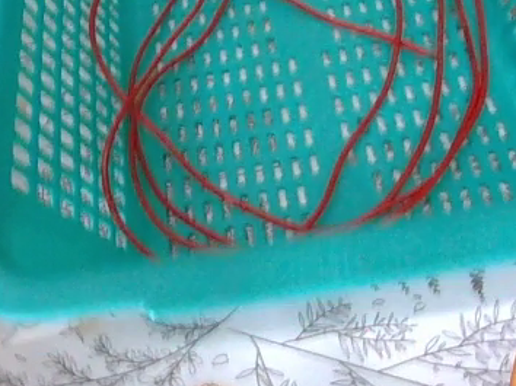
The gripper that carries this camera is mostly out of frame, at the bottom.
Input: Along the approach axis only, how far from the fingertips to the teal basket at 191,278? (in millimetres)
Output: 54 mm
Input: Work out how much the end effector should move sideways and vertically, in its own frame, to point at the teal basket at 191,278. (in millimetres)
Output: 9 mm to the left / 23 mm down
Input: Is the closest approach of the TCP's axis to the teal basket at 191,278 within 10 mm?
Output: no
